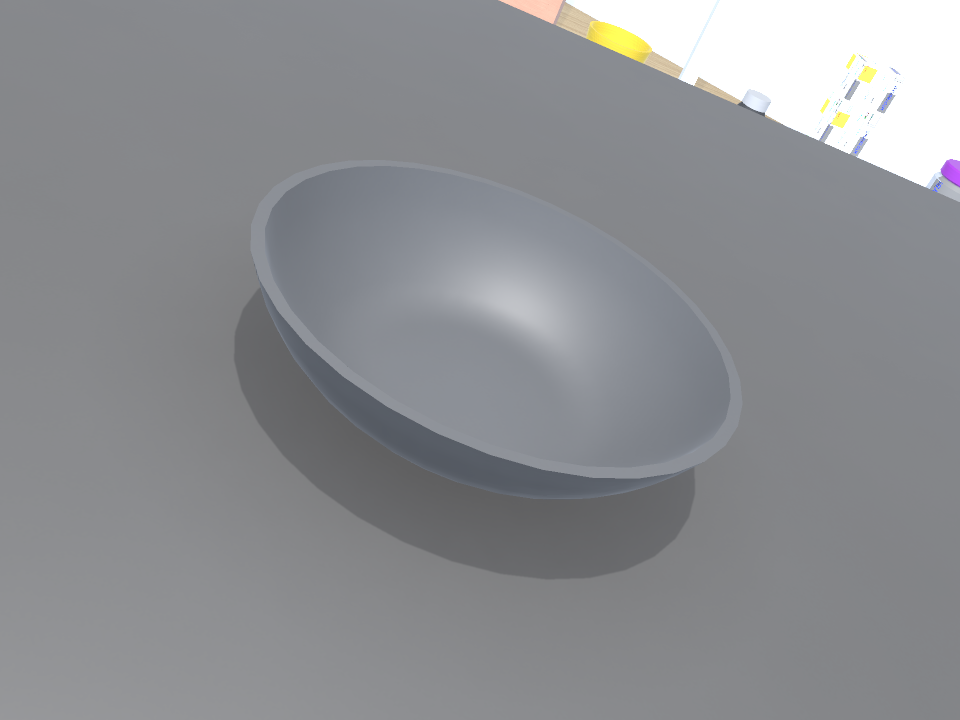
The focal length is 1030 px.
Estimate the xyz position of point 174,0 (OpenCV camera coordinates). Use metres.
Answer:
(-0.116, -0.136, 0.390)

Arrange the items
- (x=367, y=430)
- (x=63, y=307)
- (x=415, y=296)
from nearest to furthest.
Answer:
(x=367, y=430), (x=63, y=307), (x=415, y=296)

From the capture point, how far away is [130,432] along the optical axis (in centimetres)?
20.3

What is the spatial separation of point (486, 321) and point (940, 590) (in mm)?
135

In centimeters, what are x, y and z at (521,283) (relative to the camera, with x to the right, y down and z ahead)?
(1.1, -2.1, 28.3)

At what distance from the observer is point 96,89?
0.311 metres

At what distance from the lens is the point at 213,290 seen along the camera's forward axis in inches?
9.87

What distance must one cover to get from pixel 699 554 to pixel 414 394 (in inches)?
2.97

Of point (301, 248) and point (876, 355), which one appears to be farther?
point (876, 355)

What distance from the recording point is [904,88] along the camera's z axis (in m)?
3.263

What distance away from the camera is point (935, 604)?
255 mm

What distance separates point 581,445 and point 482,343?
0.040 metres

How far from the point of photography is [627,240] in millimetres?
364

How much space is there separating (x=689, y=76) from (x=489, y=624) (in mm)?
2812

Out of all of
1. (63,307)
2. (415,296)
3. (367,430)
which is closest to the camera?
(367,430)

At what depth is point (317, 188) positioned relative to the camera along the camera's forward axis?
0.250 metres

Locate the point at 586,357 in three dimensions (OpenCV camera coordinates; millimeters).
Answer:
(28, -1, 272)

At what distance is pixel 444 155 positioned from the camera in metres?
0.366

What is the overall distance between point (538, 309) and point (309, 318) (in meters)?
0.070

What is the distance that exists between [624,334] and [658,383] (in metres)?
0.020

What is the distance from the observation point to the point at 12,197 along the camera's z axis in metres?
0.251

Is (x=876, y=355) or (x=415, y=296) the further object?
(x=876, y=355)
